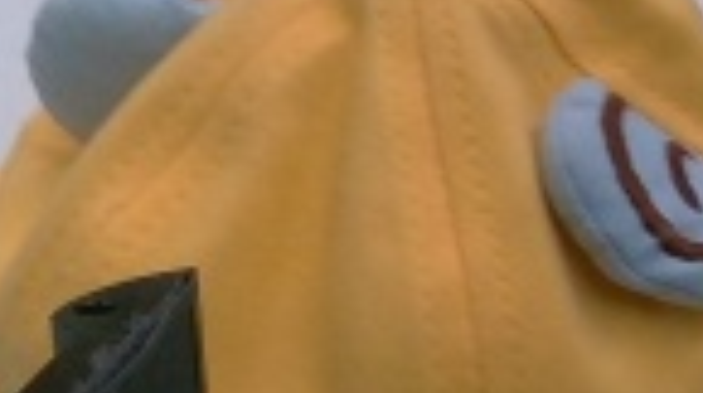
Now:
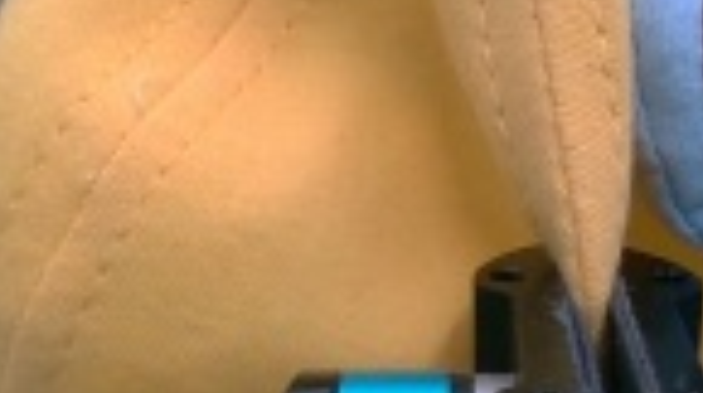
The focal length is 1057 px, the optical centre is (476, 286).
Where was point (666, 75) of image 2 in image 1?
moved
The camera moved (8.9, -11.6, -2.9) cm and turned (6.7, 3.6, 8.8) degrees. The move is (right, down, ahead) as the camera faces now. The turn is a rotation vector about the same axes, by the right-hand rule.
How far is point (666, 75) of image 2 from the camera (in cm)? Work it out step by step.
Match in image 1: it moved, so can't triangulate
Depth ~ 14.5 cm
